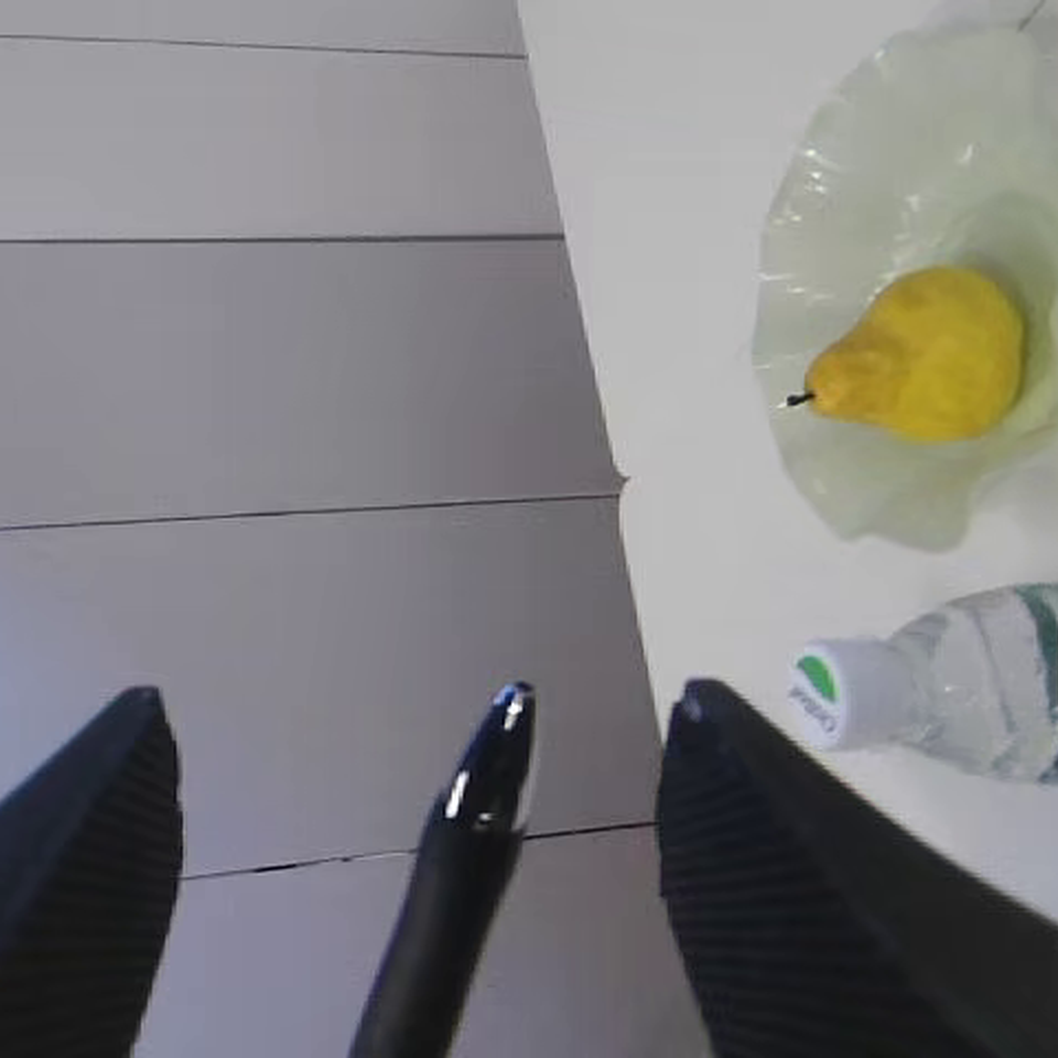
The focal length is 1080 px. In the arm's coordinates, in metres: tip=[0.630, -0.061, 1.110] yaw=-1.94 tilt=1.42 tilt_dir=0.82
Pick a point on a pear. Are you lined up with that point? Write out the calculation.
Pear: at (920, 355)
Spot straight below the gripper: right of the picture
Error right in the picture ≈ -0.292 m
Error up in the picture ≈ 0.065 m
Picture right, in the arm's axes = (cos(yaw), sin(yaw)) = (cos(-1.94), sin(-1.94)) = (-0.361, -0.933)
Picture up, in the arm's axes = (-sin(yaw), cos(yaw)) = (0.933, -0.361)
Move = error right × picture right + error up × picture up = -0.292 × (-0.361, -0.933) + 0.065 × (0.933, -0.361) = (0.166, 0.249) m
Target = tip + move = (0.630, -0.061) + (0.166, 0.249) = (0.796, 0.188) m
Length of the move = √(0.166² + 0.249²) = 0.299 m
Lined up (within 0.02 m)? 0.299 ≥ 0.02, so no
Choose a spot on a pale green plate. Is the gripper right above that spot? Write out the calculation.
Pale green plate: at (860, 499)
Spot straight below the gripper: right of the picture
Error right in the picture ≈ -0.347 m
Error up in the picture ≈ 0.001 m
Picture right, in the arm's axes = (cos(yaw), sin(yaw)) = (cos(-1.94), sin(-1.94)) = (-0.361, -0.933)
Picture up, in the arm's axes = (-sin(yaw), cos(yaw)) = (0.933, -0.361)
Move = error right × picture right + error up × picture up = -0.347 × (-0.361, -0.933) + 0.001 × (0.933, -0.361) = (0.126, 0.323) m
Target = tip + move = (0.630, -0.061) + (0.126, 0.323) = (0.756, 0.262) m
Length of the move = √(0.126² + 0.323²) = 0.347 m
Lined up (within 0.02 m)? 0.347 ≥ 0.02, so no
